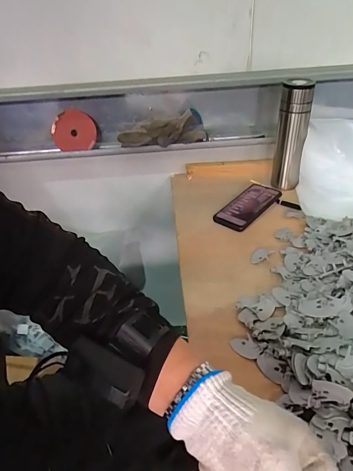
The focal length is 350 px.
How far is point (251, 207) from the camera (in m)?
0.760
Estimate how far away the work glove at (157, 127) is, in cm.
83.2
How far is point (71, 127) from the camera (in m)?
0.821
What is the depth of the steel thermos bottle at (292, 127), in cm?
79.0
